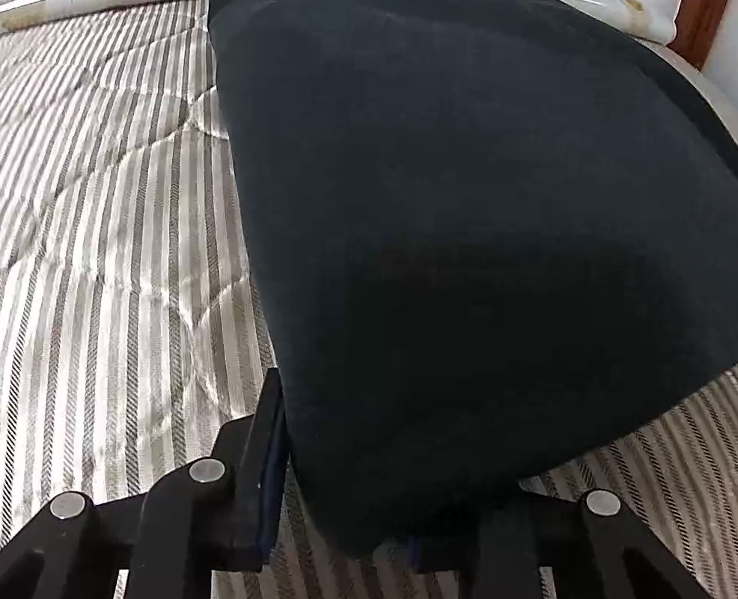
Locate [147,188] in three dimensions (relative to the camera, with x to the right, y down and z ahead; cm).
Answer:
(-10.4, -5.1, 19.6)

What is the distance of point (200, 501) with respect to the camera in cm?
7.0

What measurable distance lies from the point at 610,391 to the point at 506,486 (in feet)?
0.11

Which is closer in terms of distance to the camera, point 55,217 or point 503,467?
point 503,467

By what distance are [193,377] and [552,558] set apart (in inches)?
4.80

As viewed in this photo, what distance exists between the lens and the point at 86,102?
0.24 m

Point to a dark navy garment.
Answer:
[486, 209]

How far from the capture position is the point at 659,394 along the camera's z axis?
93mm

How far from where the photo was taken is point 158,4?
1.136 feet

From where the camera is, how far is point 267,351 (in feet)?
0.52

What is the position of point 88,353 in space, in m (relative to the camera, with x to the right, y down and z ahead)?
(-0.100, 0.021, 0.145)

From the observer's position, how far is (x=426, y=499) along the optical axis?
8.1 cm

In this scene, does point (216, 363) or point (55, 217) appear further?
point (55, 217)

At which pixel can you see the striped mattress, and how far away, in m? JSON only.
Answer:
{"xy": [37, 232], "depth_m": 0.173}

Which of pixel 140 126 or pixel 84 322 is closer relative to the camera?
pixel 84 322

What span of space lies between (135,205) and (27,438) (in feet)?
0.38

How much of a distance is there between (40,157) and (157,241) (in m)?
0.11

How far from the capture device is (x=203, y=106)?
0.24m

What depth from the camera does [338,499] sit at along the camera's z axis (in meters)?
0.09
